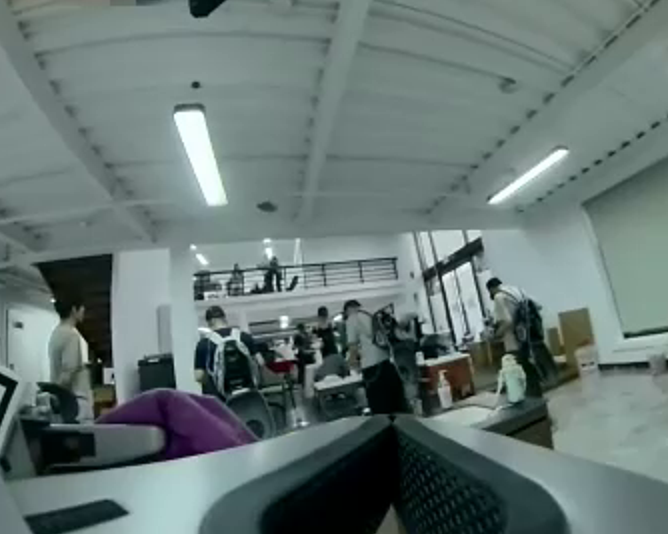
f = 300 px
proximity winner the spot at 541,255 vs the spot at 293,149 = the spot at 293,149
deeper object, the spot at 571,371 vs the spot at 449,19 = the spot at 571,371
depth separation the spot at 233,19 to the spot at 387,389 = 1.5 m
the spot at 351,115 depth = 2.3 m
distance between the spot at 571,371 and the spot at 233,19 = 5.3 m
